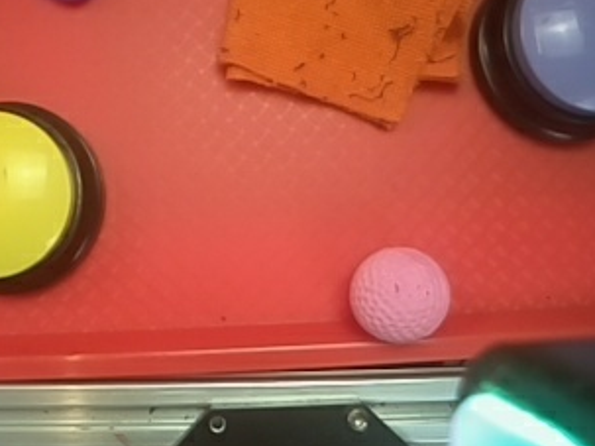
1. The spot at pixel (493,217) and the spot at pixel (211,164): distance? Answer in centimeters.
About 13.4 cm apart.
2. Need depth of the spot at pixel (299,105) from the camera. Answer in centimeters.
Roughly 30.3 cm from the viewpoint.
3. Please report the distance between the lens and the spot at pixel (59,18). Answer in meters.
About 0.292 m from the camera.
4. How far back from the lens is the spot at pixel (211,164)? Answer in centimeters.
That's 29.6 cm.
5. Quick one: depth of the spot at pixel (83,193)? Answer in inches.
The depth is 10.6 in.
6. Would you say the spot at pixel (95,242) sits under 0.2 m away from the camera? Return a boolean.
false
